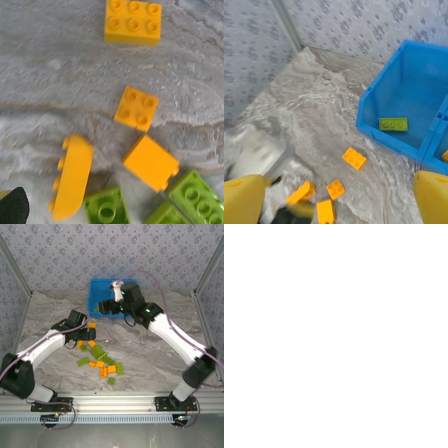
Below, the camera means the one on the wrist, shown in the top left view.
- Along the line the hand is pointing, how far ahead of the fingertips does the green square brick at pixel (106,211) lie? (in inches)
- 2.4 inches or so.
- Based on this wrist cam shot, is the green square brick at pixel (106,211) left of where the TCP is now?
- Yes.
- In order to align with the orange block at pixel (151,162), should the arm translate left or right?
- Right, I think.
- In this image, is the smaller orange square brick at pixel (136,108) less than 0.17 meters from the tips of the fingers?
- Yes.
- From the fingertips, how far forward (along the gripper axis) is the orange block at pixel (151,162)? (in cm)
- 8.8 centimeters.
